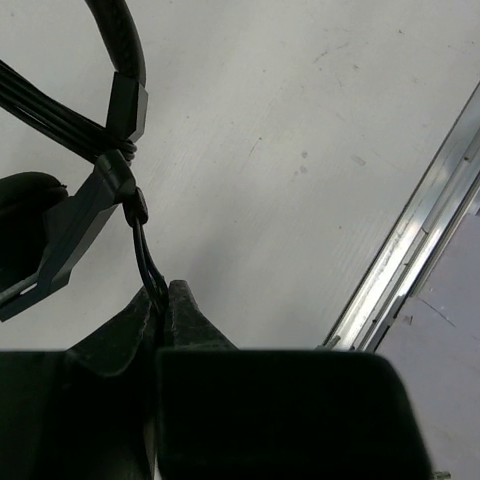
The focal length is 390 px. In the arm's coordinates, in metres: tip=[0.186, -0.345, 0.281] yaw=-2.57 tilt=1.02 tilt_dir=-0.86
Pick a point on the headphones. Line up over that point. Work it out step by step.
Headphones: at (2, 247)
Where the gripper would land: (237, 290)
Offset right in the picture ≈ -0.078 m
Offset up in the picture ≈ 0.018 m
Picture right, in the arm's axes = (cos(yaw), sin(yaw)) = (cos(-2.57), sin(-2.57)) = (-0.841, -0.541)
Picture up, in the arm's axes = (-sin(yaw), cos(yaw)) = (0.541, -0.841)
Move = offset right × picture right + offset up × picture up = -0.078 × (-0.841, -0.541) + 0.018 × (0.541, -0.841) = (0.075, 0.027) m
Target = tip + move = (0.186, -0.345) + (0.075, 0.027) = (0.261, -0.318) m
Distance to move = √(0.075² + 0.027²) = 0.080 m
Already lined up (within 0.02 m)? 0.080 ≥ 0.02, so no
